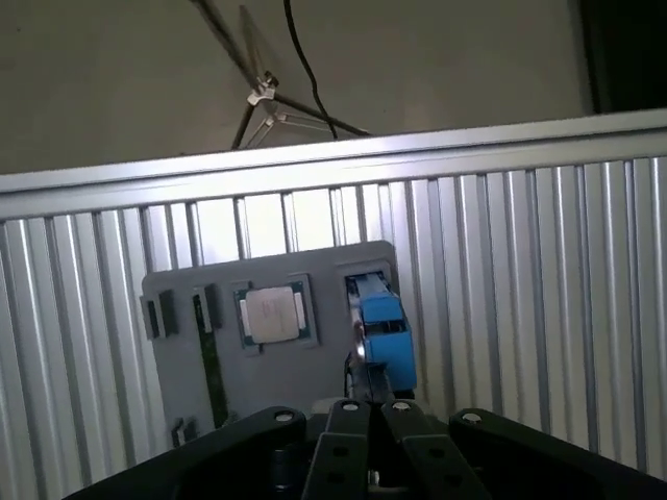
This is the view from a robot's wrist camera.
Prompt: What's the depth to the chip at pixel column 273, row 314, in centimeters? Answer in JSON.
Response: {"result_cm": 31.8}

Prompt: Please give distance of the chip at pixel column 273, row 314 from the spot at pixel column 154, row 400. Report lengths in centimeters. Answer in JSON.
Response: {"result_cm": 13.2}

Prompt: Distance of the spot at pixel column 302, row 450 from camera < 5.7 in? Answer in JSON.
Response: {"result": true}

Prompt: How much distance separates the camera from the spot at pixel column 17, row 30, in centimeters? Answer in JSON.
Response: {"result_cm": 112.5}

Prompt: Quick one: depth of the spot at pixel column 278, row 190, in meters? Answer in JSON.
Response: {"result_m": 0.334}

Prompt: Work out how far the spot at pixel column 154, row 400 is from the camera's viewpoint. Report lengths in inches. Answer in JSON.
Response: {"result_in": 13.5}

